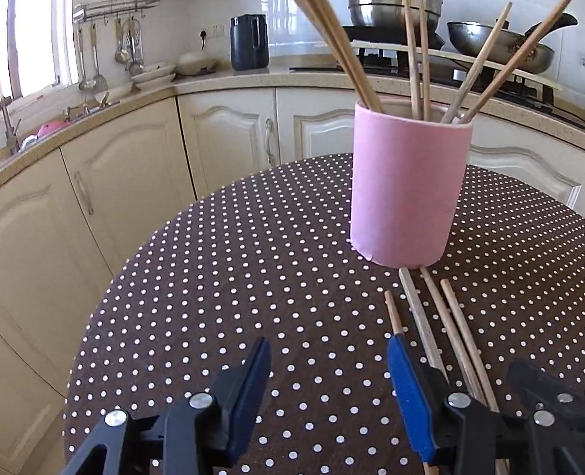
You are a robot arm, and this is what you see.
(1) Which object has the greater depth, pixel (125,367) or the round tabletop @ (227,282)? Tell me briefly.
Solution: That would be the round tabletop @ (227,282).
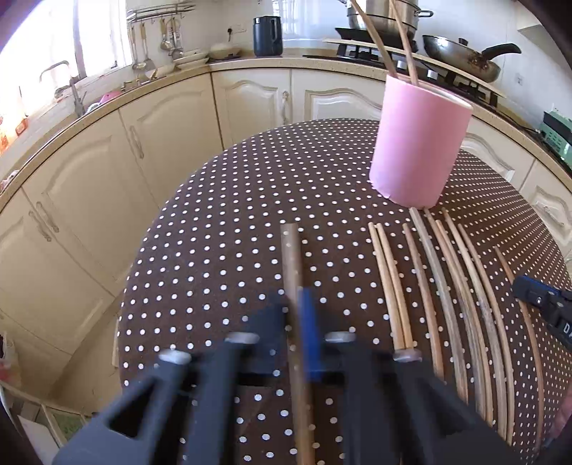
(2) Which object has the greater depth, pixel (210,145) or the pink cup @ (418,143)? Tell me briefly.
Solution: That would be pixel (210,145).
